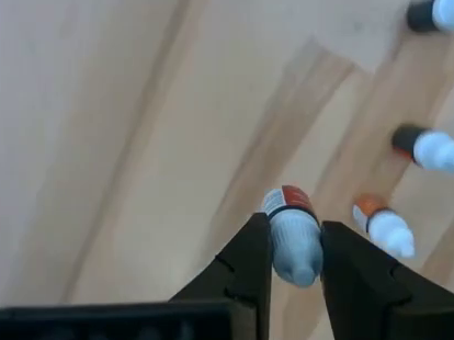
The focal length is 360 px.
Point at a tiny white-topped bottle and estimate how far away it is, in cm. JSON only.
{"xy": [433, 149], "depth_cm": 15.7}
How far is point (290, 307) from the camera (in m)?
0.214
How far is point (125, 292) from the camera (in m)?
0.198
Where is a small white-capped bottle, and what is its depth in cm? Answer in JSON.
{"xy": [377, 219], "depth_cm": 17.4}
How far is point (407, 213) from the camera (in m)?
0.206
